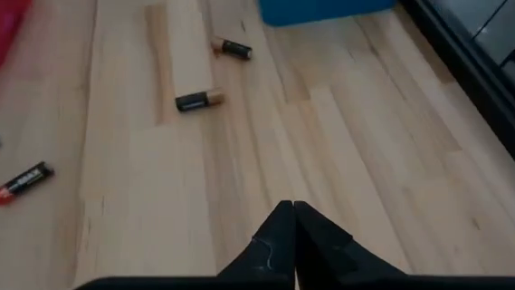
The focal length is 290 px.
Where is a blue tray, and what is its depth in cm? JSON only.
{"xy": [284, 11], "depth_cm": 33.3}
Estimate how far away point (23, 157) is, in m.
0.284
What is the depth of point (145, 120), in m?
0.298
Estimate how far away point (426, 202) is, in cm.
24.7
